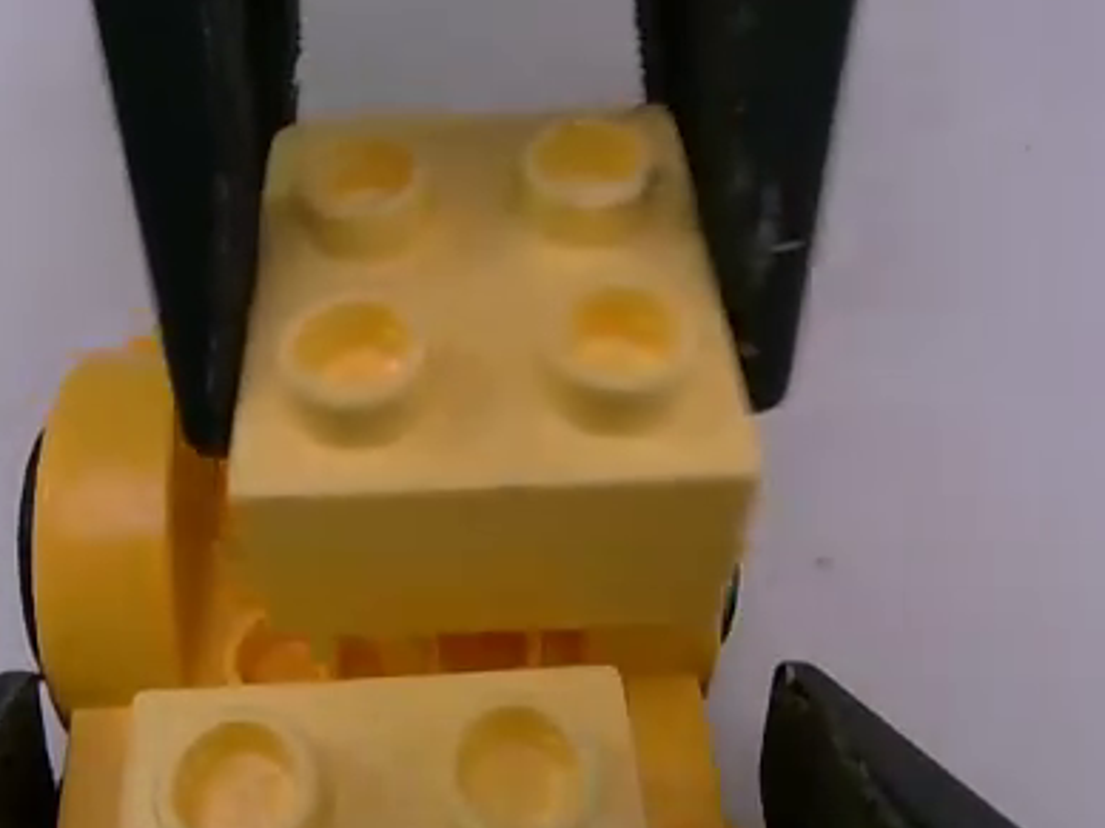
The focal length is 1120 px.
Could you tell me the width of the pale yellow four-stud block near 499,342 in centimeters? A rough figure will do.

Looks like 3 centimeters.

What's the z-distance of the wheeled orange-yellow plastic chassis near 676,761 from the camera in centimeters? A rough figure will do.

Around 8 centimeters.

